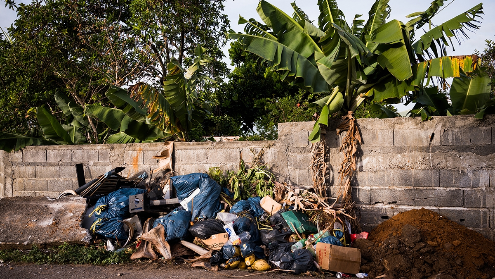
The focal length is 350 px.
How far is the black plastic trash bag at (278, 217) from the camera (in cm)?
491.4
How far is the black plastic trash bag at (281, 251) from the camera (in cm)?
441.8
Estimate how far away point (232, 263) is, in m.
4.45
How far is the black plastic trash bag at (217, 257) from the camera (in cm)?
451.6
